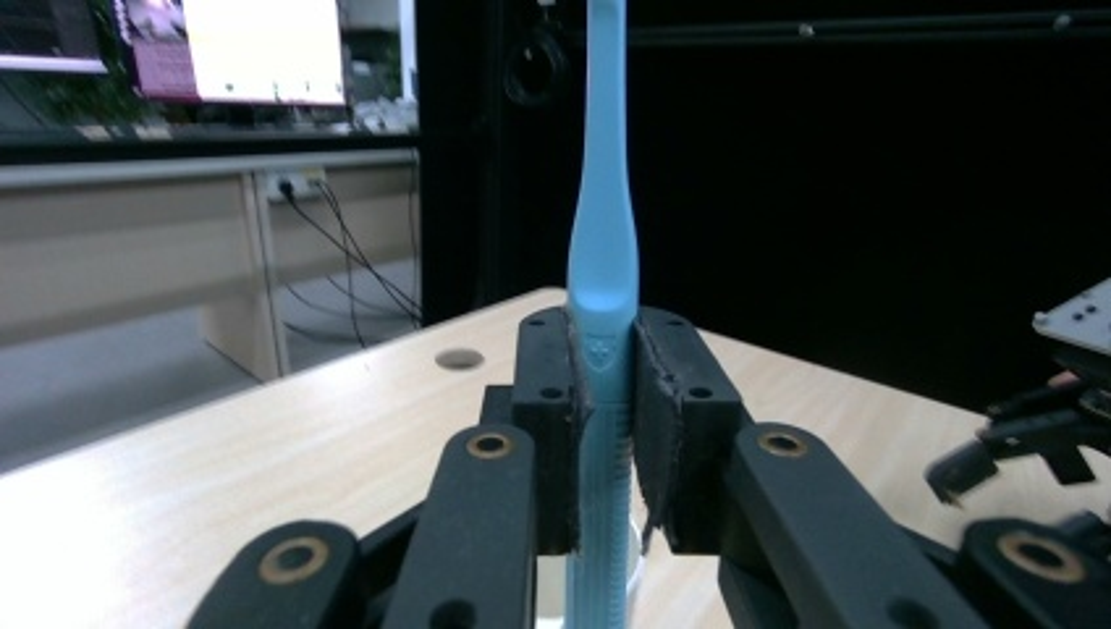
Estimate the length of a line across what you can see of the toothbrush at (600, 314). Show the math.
True size ≈ 1.1 cm
Opposite edges: (569, 314), (635, 314)
Size in the image = 635 - 569 = 66 px
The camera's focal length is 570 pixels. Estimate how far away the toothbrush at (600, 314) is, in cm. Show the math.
Depth = focal length × true size / size in the image = 570 × 1.1 / 66 = 9.5 cm
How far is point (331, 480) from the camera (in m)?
0.381
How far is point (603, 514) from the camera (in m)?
0.103
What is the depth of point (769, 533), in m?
0.061
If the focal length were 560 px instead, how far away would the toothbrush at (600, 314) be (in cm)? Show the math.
Depth = focal length × true size / size in the image = 560 × 1.1 / 66 = 9.3 cm
